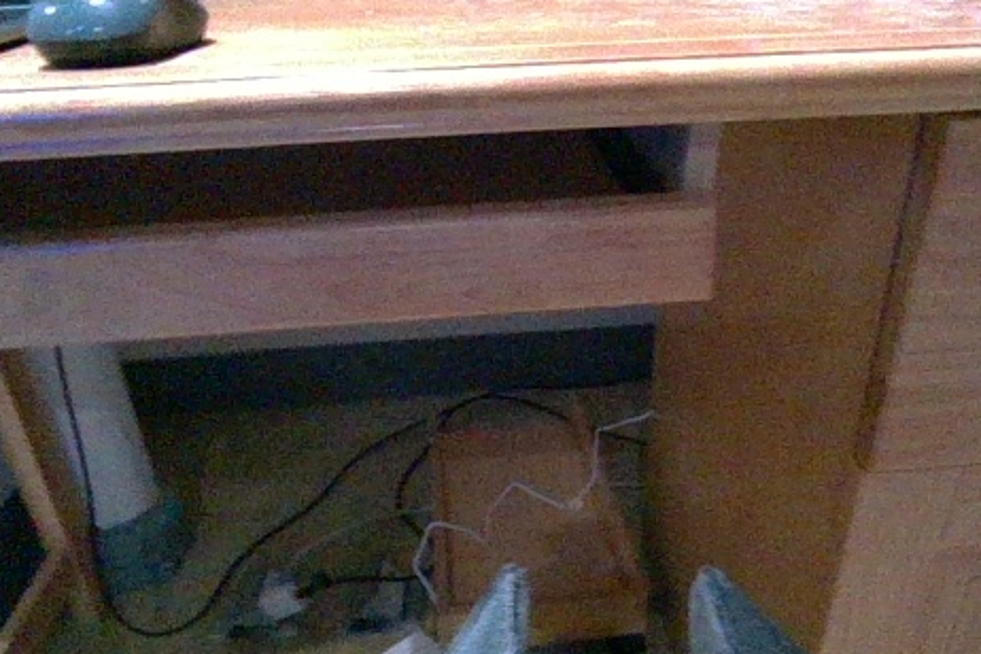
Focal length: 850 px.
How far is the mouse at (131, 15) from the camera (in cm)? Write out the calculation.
Actual size: about 7.8 cm
Edges: (28, 15), (207, 15)
Size in the image = 207 - 28 = 179 px
Depth = focal length * actual size / size in the image = 850 * 7.8 / 179 = 37.0 cm
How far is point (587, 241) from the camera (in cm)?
36.1
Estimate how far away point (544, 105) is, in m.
0.345
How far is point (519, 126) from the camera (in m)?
0.349
